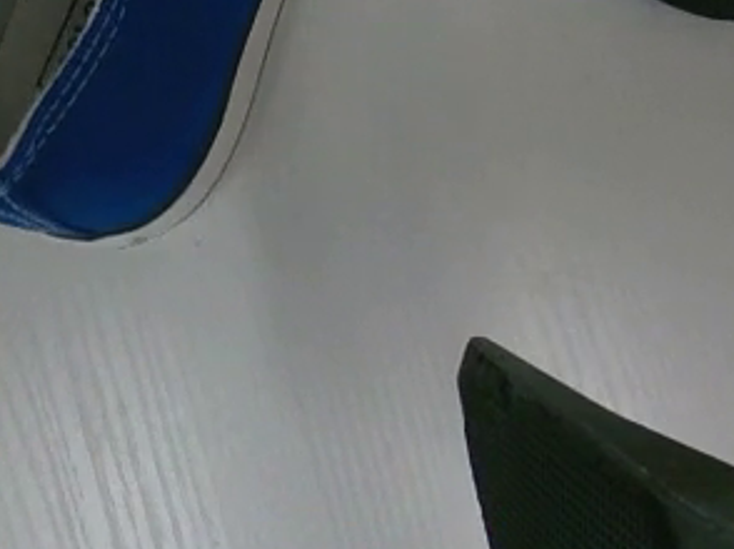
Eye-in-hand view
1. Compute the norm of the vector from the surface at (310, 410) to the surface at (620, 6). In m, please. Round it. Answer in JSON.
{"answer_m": 0.12}
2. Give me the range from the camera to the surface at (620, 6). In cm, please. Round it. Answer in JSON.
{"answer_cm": 24}
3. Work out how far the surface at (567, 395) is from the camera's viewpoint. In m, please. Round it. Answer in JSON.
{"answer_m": 0.12}
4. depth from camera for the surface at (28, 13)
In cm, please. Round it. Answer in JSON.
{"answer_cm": 20}
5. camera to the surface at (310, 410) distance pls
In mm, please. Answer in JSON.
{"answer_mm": 251}
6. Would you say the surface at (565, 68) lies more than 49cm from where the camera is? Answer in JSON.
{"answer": false}
